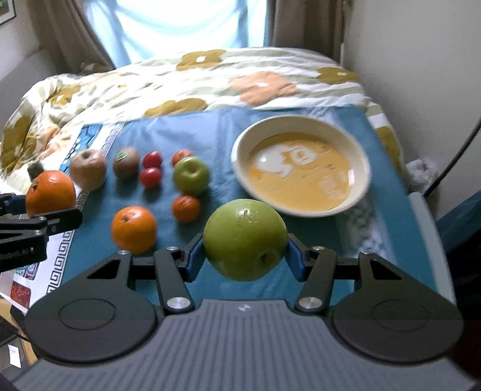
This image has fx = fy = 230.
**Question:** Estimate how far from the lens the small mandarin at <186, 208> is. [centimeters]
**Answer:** Depth: 26.7 centimeters.

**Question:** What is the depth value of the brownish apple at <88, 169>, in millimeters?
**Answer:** Roughly 286 millimeters from the viewpoint.

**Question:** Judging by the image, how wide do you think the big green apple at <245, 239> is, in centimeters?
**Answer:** Looks like 4.6 centimeters.

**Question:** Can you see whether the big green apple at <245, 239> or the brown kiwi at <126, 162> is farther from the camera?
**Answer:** It's the brown kiwi.

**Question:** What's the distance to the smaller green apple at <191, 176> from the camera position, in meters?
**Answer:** It's about 0.280 meters away.

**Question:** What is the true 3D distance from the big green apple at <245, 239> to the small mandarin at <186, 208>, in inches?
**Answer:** Estimated: 6.8 inches.

